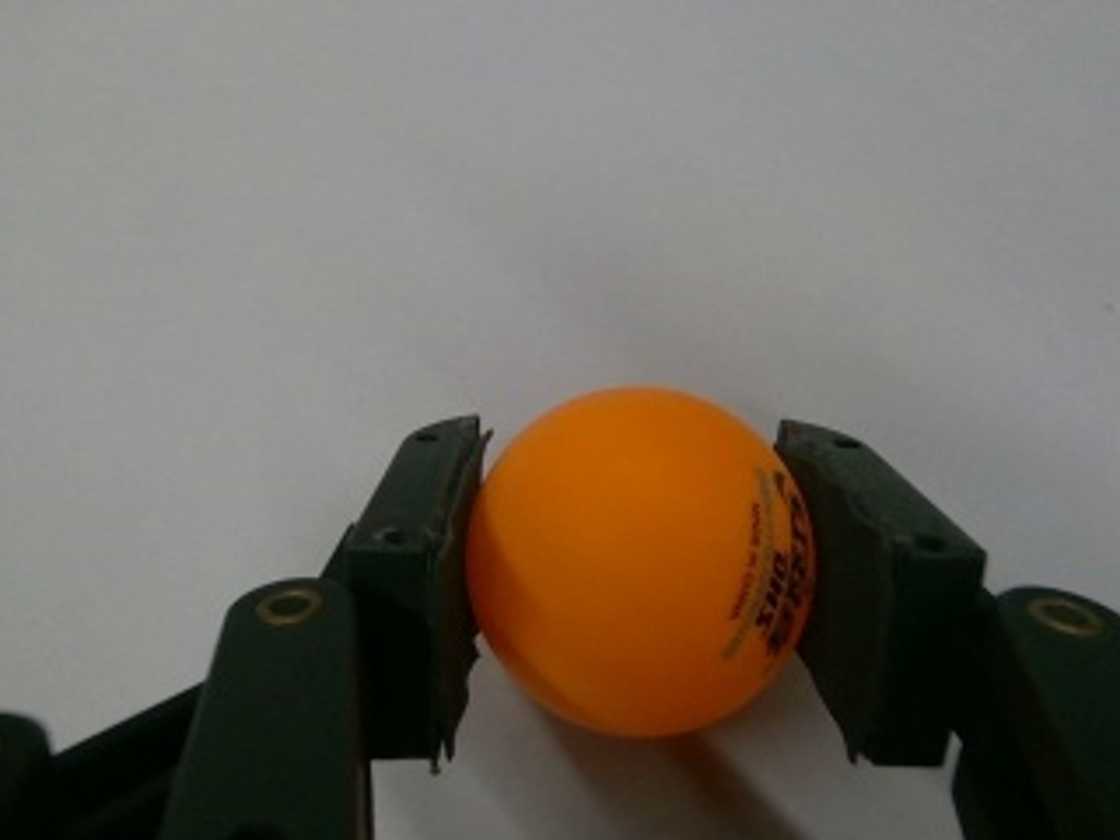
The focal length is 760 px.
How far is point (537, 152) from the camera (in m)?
0.154
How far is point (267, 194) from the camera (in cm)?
15.3
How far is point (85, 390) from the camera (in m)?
0.134
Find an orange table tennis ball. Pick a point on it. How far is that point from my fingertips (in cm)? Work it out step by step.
Where the fingertips would meet: pixel (612, 464), depth ~ 11.2 cm
Orange table tennis ball: pixel (638, 544), depth ~ 6.9 cm
Forward = object depth - fingertip depth = 6.9 - 11.2 = -4.3 cm
Right of the fingertips ~ -0.1 cm
Down from the fingertips ~ 0.5 cm
Distance = sqrt(forward**2 + right**2 + down**2) = sqrt((-4.3)**2 + (-0.1)**2 + 0.5**2) = 4.3 cm
